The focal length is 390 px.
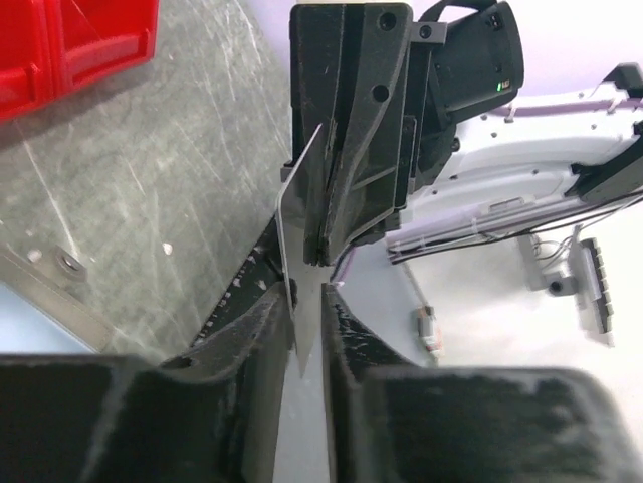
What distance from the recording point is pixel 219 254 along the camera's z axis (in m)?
0.403

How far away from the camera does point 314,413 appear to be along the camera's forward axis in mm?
465

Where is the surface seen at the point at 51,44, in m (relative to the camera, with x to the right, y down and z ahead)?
(-0.164, -0.121, 0.237)

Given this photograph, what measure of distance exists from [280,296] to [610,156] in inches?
15.02

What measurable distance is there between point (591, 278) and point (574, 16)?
15.45 inches

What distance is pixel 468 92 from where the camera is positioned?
0.828 ft

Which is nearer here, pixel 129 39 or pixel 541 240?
pixel 129 39

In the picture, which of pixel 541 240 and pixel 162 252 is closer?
pixel 162 252

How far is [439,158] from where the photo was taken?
323 millimetres

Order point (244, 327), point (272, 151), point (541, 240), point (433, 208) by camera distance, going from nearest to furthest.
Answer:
point (244, 327) < point (433, 208) < point (272, 151) < point (541, 240)

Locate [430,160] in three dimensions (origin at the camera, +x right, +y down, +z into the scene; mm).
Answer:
(90, -68, 321)

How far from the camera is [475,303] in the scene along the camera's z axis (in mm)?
1049

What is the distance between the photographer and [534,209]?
2.434 ft

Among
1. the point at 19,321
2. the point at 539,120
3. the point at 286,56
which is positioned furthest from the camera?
the point at 286,56

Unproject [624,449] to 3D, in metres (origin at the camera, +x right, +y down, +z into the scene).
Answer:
(0.024, 0.016, 0.030)

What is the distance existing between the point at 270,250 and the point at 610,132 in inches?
14.06

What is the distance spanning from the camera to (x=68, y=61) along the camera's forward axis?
25.7 cm

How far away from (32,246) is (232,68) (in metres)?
0.361

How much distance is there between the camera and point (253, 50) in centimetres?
58.4

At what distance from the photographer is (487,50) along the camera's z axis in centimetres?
24.2

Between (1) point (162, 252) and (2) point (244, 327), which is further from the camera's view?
(1) point (162, 252)

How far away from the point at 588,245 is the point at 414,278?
43.3cm

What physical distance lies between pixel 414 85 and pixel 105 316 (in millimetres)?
258
